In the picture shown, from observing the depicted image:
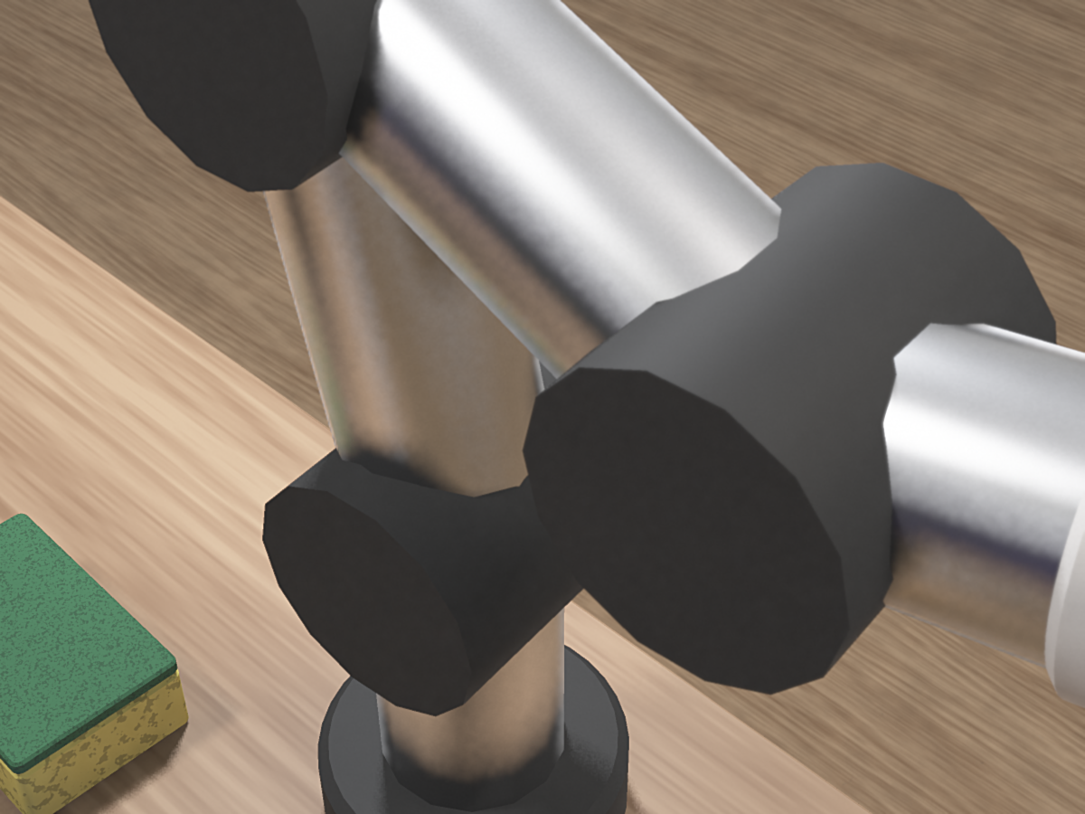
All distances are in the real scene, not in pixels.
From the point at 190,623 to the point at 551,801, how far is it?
0.586 feet

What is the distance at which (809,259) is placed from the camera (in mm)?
366

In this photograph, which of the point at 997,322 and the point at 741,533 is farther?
the point at 997,322

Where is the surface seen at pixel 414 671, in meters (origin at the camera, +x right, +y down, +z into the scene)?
(-0.037, 0.076, 0.513)

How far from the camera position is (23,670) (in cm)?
62.8

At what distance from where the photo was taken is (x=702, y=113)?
260.6cm

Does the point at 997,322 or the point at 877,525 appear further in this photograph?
the point at 997,322

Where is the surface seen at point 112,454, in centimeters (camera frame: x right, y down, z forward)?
(-18.2, 2.0, 76.0)

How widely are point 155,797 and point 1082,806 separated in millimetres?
1296

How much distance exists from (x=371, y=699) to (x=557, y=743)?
70 millimetres

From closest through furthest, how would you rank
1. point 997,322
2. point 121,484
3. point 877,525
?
point 877,525 < point 997,322 < point 121,484

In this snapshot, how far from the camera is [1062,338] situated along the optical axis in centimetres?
223.1

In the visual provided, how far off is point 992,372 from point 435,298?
160 mm

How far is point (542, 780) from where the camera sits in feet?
1.94

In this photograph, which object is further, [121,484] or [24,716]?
[121,484]

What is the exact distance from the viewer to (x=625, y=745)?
0.61 m

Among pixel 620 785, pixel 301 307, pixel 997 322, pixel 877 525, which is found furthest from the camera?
pixel 620 785

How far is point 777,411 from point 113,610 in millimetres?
377

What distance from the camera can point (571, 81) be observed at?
388mm

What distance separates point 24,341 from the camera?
0.81 metres

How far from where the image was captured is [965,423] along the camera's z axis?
0.34 m

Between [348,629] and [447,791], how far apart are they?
0.277 ft

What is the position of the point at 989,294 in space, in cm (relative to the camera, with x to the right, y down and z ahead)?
(9.3, -2.3, 37.3)
